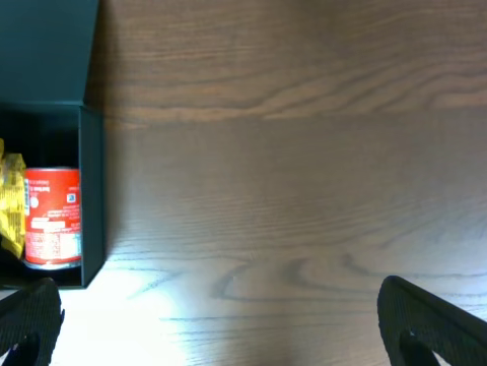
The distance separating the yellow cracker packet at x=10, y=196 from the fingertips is 0.328 metres.
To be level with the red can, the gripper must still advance 0.208 metres.
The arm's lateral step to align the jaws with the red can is 0.161 metres left.
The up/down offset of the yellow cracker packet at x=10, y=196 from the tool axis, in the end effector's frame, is 0.086 metres down.
